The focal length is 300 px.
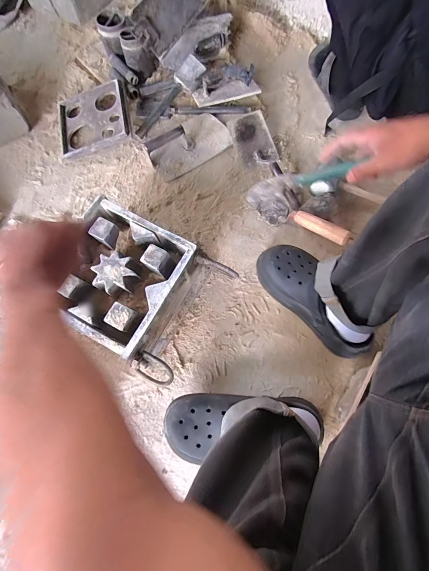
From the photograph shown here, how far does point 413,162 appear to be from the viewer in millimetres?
336

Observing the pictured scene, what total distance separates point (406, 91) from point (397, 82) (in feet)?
0.098

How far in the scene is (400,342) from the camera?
367 mm

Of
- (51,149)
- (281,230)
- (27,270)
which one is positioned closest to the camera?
(27,270)

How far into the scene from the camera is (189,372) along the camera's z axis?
0.614 metres

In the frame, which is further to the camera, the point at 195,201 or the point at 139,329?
the point at 195,201

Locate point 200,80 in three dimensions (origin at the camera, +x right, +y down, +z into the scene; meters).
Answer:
(-0.036, -0.552, 0.764)

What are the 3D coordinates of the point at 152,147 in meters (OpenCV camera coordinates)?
(-0.145, -0.326, 0.683)

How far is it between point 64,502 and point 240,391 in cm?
51.3

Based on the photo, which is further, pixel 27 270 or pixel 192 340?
pixel 192 340

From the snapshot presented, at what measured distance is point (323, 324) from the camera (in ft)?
1.808

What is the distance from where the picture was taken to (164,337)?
24.43 inches

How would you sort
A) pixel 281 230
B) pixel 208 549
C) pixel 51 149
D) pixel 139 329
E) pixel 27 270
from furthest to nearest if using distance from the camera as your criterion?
pixel 51 149
pixel 281 230
pixel 139 329
pixel 27 270
pixel 208 549

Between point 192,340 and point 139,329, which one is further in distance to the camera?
point 192,340

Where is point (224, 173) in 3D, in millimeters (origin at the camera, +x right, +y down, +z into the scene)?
(28, -289, 738)

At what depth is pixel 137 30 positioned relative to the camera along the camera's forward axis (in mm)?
642

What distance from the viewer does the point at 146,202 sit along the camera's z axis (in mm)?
725

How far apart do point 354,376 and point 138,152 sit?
720 mm

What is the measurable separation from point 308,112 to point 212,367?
736mm

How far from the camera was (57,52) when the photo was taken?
862 mm

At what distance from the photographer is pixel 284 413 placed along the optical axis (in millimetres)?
427

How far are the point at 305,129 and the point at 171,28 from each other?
1.383ft

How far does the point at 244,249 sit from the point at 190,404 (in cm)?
34.3
